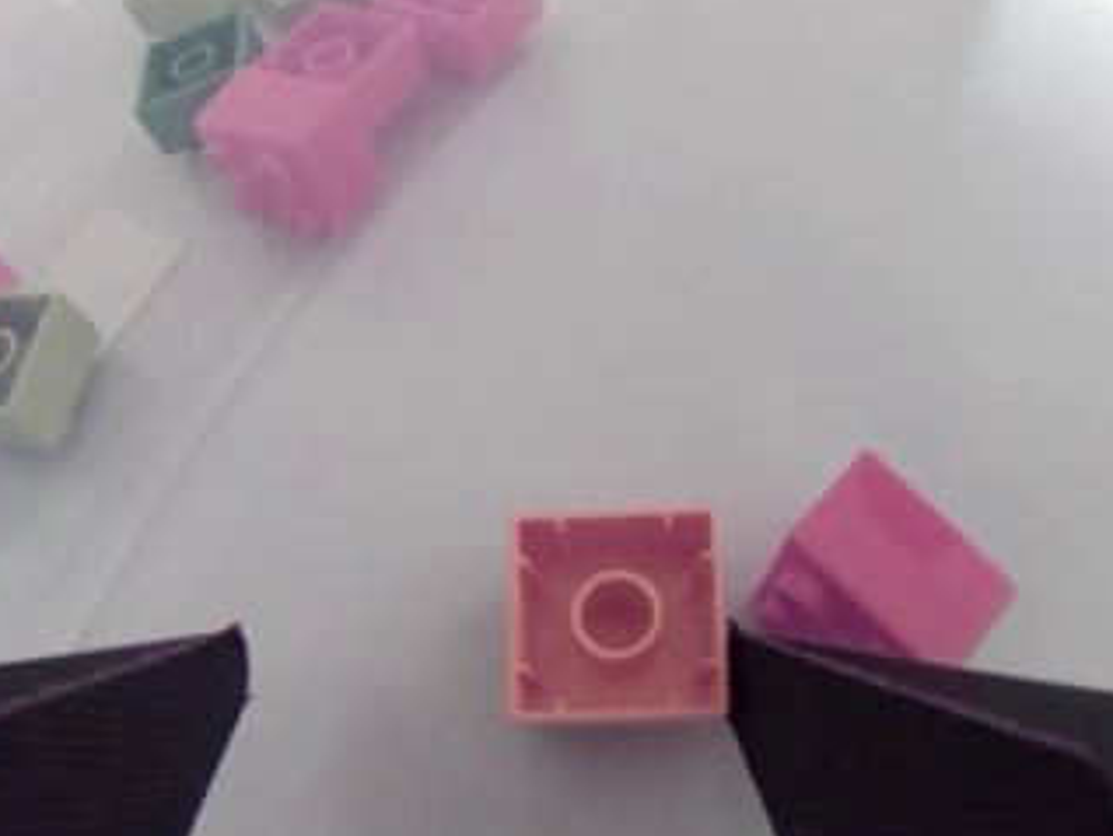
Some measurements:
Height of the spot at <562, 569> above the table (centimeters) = 1.9
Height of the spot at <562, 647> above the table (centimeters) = 1.9
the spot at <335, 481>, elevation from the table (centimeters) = 0.0
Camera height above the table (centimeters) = 13.5
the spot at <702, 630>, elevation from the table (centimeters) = 1.9
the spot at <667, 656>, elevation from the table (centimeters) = 1.9
